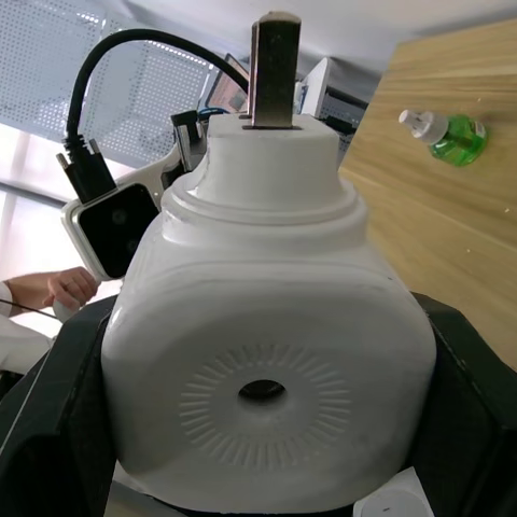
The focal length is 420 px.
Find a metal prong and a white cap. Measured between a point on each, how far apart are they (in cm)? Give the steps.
Metal prong: pixel (276, 32), depth: about 6.6 cm
White cap: pixel (429, 126), depth: about 40.7 cm
Gap across the image: about 22.0 cm
Depth gap = 40.7 - 6.6 = 34.1 cm
Total distance = sqrt(gap across the image^2 + depth gap^2) = sqrt(22.0^2 + 34.1^2) = 40.6 cm
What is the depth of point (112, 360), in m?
0.07
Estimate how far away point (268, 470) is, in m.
0.08
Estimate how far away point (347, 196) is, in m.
0.07
